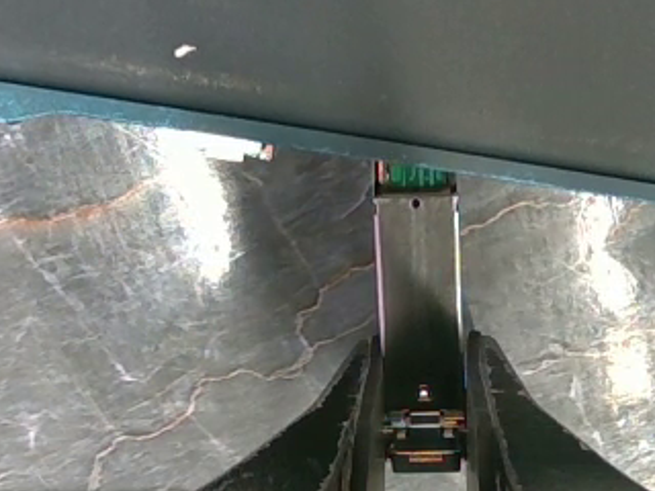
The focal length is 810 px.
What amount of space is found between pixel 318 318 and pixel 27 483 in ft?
0.209

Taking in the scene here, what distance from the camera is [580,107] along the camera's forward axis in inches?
3.83

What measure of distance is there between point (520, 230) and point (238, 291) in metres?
0.053

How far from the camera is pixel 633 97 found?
0.097 metres

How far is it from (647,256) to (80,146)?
0.341 ft

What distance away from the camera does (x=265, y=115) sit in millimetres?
98

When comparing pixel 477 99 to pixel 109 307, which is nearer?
pixel 477 99

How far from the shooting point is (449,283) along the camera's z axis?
129 millimetres

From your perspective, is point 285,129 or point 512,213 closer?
point 285,129

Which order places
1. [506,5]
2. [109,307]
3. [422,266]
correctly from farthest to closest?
[109,307] → [422,266] → [506,5]

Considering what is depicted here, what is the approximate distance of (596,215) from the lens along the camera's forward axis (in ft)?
0.475

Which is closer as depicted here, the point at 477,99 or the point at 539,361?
the point at 477,99

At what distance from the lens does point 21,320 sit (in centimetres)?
15.0

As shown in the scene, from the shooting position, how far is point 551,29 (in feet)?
0.311

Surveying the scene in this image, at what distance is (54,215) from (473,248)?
0.242 feet

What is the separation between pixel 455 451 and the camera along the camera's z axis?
13.3 cm

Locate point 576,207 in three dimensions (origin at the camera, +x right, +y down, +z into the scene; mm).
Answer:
(46, -7, 144)

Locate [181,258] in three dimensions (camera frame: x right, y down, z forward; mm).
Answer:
(-25, 2, 147)

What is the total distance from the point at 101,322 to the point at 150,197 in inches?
0.98

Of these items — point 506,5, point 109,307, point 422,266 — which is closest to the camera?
point 506,5

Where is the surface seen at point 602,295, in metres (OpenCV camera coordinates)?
(0.053, 0.010, 0.149)

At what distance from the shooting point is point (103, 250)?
0.147m
